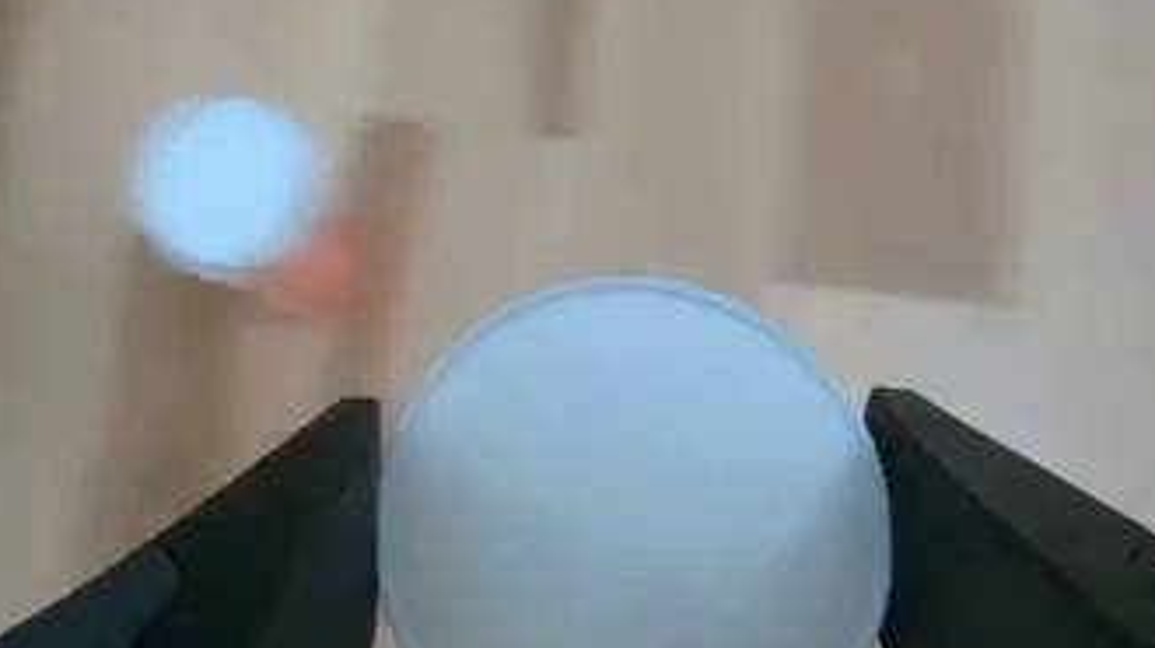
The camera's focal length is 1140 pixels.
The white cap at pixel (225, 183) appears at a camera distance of 16.8 cm.
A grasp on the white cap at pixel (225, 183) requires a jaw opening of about 2.8 cm.
